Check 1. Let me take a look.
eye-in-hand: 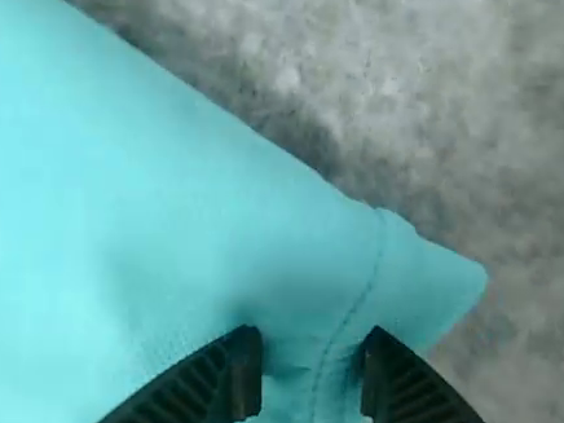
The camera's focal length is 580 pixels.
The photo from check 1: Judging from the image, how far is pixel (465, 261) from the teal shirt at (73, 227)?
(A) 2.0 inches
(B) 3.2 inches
(B) 3.2 inches
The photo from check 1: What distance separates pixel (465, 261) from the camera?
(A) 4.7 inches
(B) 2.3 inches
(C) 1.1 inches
(A) 4.7 inches
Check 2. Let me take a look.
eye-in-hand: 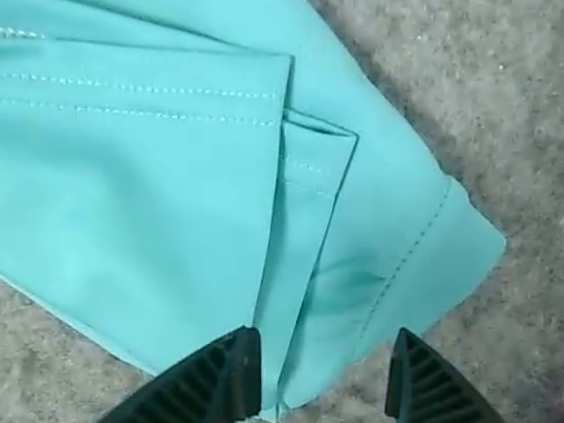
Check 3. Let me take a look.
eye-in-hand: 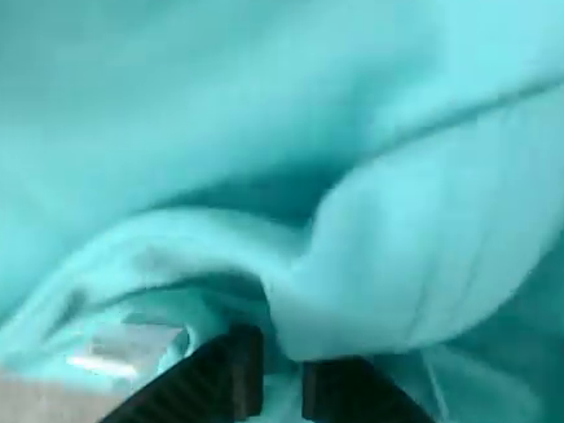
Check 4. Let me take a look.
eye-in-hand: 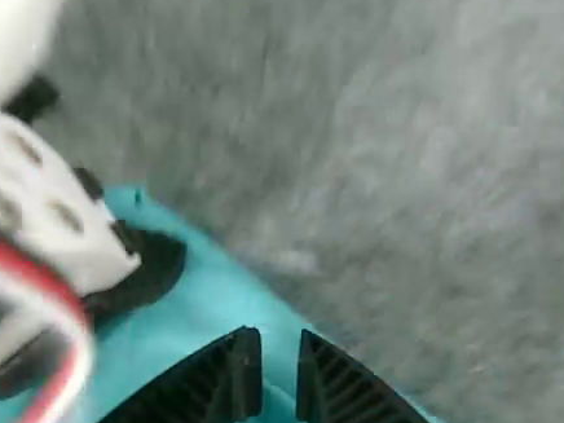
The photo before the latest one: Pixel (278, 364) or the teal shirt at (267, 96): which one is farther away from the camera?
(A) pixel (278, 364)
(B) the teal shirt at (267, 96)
(A) pixel (278, 364)
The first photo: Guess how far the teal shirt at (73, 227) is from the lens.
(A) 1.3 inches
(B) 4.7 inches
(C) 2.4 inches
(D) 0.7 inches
(B) 4.7 inches
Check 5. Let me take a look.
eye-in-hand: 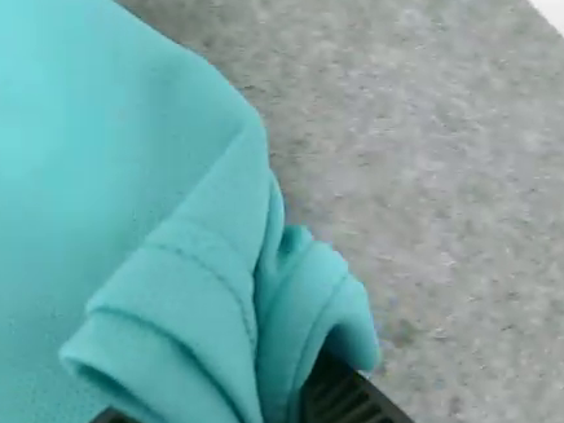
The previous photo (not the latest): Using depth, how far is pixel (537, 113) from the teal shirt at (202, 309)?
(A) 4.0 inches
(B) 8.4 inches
(A) 4.0 inches
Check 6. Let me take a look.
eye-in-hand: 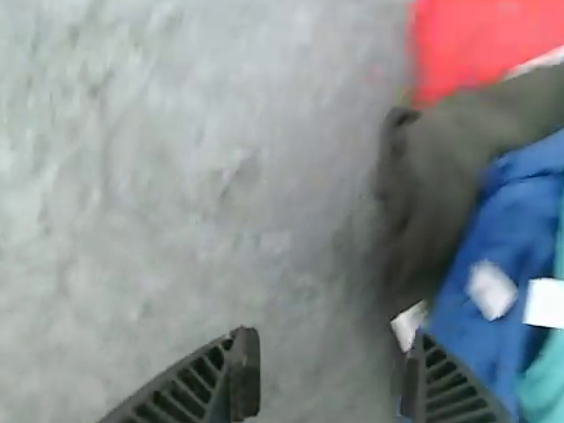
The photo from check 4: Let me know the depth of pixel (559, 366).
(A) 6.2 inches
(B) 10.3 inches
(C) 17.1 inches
(A) 6.2 inches
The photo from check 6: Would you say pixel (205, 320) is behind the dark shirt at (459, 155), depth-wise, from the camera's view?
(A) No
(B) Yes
(B) Yes
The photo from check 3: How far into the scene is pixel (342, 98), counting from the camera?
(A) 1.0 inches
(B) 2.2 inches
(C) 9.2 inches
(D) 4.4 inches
(D) 4.4 inches
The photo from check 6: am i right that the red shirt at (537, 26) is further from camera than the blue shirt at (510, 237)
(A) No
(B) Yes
(B) Yes
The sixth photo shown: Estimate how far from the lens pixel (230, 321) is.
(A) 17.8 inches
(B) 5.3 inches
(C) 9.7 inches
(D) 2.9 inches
(C) 9.7 inches
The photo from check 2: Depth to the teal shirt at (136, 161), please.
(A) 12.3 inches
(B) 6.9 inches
(B) 6.9 inches
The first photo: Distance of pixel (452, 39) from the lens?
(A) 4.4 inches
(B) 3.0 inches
(A) 4.4 inches
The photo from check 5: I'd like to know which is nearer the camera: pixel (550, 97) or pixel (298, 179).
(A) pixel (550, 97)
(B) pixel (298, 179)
(B) pixel (298, 179)
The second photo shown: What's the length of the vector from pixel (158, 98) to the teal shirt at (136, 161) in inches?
0.8 inches
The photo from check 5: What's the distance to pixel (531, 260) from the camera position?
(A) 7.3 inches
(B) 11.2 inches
(B) 11.2 inches
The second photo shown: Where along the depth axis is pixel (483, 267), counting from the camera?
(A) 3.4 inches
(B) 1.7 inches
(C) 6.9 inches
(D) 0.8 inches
(C) 6.9 inches
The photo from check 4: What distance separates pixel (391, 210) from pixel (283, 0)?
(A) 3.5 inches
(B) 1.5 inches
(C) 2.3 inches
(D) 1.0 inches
(C) 2.3 inches
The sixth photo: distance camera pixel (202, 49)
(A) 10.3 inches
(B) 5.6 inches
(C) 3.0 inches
(A) 10.3 inches
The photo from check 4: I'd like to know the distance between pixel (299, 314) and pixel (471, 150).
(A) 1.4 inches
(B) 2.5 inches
(B) 2.5 inches
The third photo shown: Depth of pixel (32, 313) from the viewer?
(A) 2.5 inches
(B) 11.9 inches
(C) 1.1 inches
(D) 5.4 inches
(D) 5.4 inches
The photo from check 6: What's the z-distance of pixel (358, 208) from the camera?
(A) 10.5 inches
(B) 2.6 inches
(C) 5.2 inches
(A) 10.5 inches
